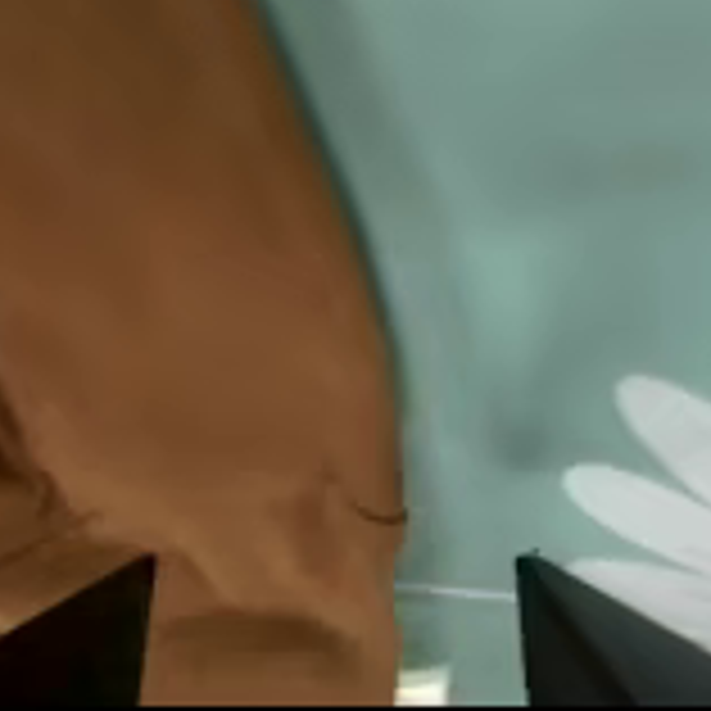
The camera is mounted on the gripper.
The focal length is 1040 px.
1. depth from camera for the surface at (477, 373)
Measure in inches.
The depth of the surface at (477, 373) is 7.0 inches.
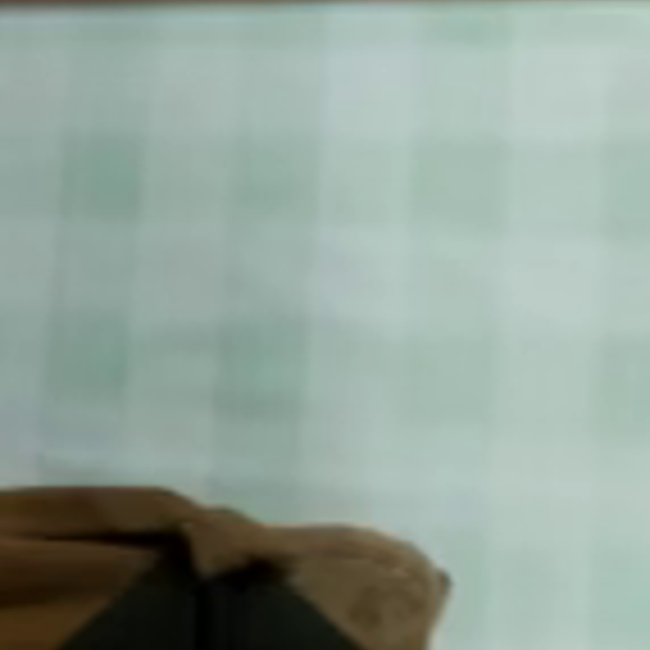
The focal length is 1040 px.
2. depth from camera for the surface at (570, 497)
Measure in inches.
The depth of the surface at (570, 497) is 18.0 inches.
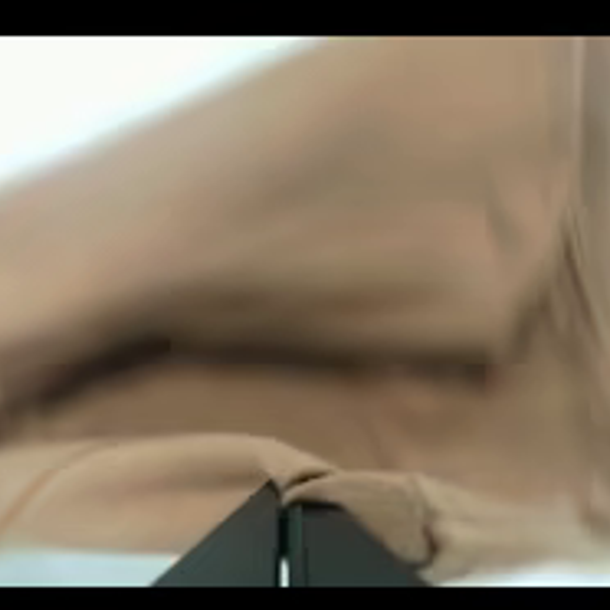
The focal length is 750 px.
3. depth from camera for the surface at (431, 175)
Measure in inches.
The depth of the surface at (431, 175) is 13.4 inches.
